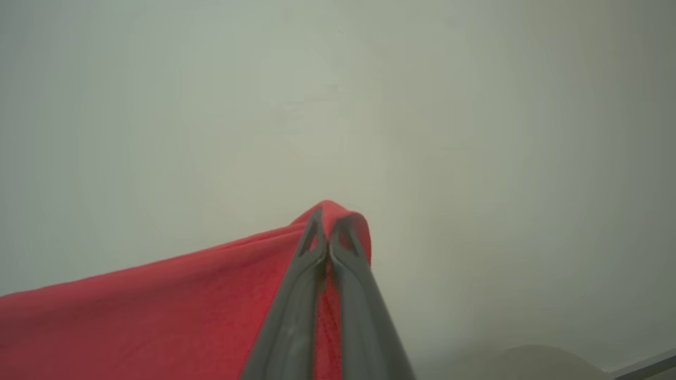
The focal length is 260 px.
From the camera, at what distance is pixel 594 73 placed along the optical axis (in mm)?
415

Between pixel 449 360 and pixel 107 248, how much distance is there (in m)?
0.784

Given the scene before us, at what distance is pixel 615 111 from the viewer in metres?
0.441

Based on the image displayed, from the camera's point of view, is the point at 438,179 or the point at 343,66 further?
the point at 438,179

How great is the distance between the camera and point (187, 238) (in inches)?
21.17

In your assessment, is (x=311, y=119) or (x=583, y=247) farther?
(x=583, y=247)

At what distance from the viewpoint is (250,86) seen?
45.7cm

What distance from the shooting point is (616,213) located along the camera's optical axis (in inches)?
20.59

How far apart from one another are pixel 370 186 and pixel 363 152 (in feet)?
0.226

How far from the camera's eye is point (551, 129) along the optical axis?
457 mm

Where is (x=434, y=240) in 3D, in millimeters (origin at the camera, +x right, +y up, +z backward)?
(195, -63, -536)

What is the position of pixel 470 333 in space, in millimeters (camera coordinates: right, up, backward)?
(284, -269, -559)

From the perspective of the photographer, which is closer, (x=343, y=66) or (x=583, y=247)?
(x=343, y=66)

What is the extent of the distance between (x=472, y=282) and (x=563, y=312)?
0.725 ft

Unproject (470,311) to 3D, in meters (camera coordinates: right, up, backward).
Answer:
(0.280, -0.216, -0.553)

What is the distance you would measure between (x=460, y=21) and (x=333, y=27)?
0.691 feet

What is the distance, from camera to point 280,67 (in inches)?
17.70

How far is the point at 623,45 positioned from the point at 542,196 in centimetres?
28.0

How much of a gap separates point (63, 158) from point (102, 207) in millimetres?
114

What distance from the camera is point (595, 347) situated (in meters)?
0.562

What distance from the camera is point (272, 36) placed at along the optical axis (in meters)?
0.442
